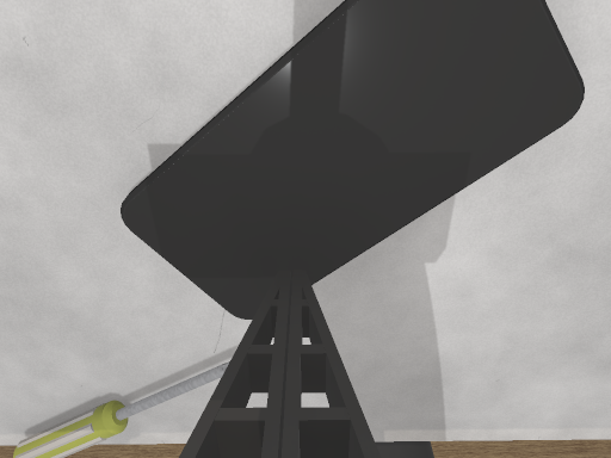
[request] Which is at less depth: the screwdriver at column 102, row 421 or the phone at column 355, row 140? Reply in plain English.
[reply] The phone, I think.
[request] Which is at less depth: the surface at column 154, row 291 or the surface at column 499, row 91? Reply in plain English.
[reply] The surface at column 499, row 91, I think.
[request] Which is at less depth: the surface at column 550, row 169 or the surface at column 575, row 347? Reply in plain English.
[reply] The surface at column 550, row 169, I think.
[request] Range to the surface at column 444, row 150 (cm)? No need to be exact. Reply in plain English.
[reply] I'd estimate 14 cm.
